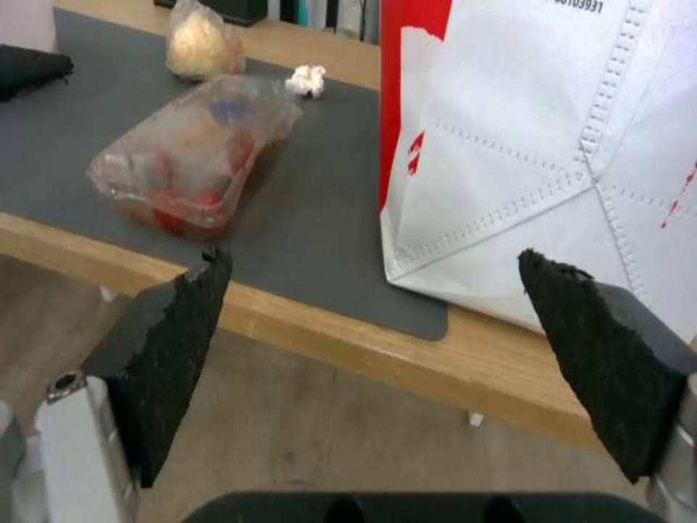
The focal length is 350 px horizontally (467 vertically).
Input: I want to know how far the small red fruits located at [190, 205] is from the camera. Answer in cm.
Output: 24.8 cm from the camera.
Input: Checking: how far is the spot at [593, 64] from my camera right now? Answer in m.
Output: Somewhere near 0.181 m.
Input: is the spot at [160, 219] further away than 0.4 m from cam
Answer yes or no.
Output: no
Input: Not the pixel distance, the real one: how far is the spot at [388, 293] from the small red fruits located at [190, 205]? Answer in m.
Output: That's roughly 0.151 m.
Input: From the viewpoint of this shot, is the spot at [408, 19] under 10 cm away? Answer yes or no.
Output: no
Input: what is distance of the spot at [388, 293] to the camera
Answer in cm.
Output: The spot at [388, 293] sits about 27.2 cm away.
